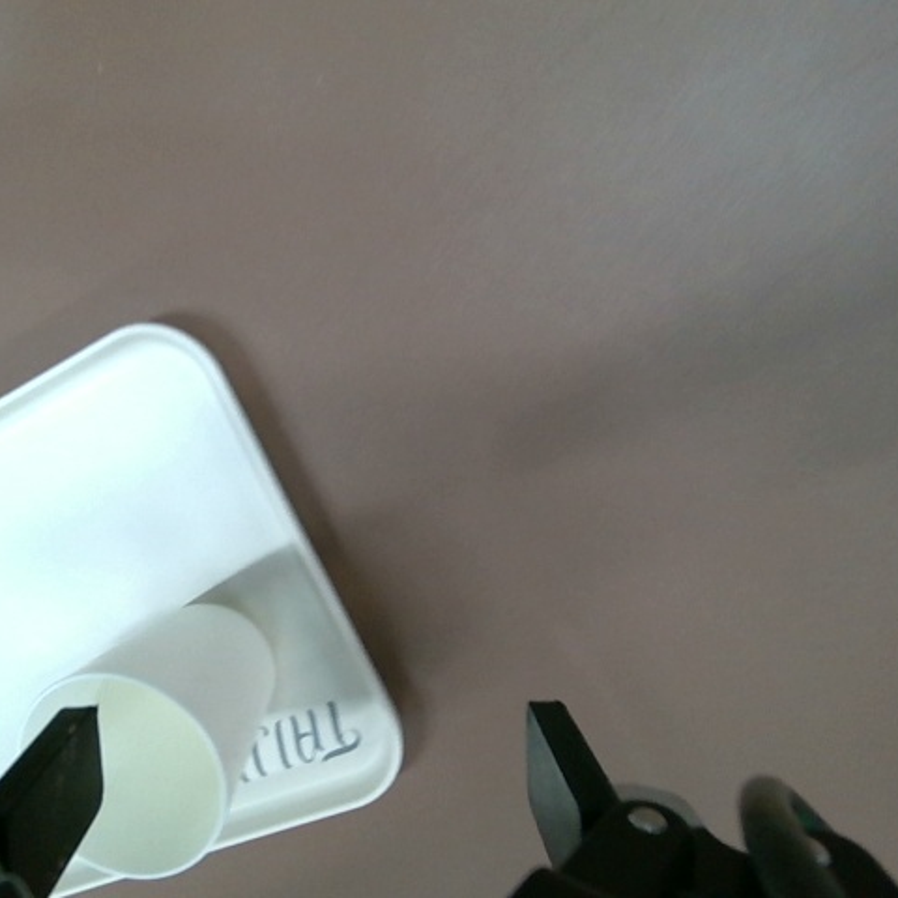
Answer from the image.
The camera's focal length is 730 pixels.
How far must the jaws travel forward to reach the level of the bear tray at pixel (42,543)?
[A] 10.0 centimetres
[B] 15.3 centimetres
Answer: [B]
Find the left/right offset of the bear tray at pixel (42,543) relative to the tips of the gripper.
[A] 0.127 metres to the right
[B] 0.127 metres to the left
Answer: [B]
